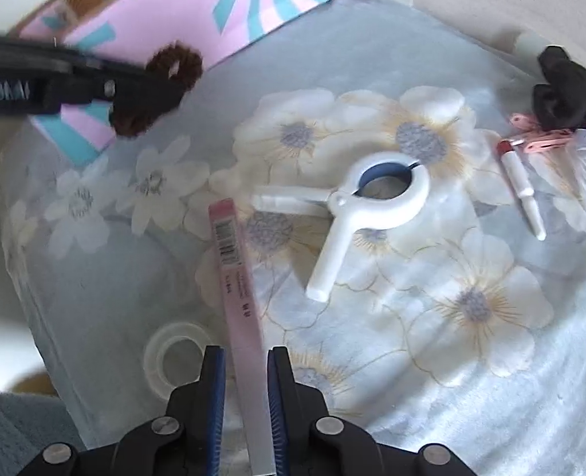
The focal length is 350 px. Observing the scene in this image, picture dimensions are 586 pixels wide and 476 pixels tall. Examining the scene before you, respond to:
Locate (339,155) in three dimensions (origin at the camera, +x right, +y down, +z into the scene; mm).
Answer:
(27, -46, 192)

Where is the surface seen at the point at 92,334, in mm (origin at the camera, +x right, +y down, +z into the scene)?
(-109, 52, 165)

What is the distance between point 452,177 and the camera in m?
0.177

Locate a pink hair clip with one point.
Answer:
(542, 139)

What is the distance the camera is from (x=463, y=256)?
15.4 centimetres

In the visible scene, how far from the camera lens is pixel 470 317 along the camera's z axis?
0.141 meters

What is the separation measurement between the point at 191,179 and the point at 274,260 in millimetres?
77

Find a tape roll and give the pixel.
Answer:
(178,354)

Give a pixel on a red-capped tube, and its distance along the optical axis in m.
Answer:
(522,182), 0.164 m

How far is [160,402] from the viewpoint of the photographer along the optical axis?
14.2cm

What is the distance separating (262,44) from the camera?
0.260 meters

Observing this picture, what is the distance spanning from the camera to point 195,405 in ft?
0.268

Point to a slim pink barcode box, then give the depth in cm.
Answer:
(229, 245), 17.0 cm

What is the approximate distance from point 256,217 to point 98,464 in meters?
0.139

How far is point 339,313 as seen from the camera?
15.1 centimetres

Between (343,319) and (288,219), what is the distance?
0.058 metres

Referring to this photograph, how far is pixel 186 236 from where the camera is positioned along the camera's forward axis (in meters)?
0.183

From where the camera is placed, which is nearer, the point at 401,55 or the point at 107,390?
the point at 107,390

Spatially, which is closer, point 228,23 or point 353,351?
point 353,351

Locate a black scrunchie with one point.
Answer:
(565, 90)

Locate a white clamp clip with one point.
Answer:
(381,193)

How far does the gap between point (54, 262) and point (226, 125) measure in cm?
14.6
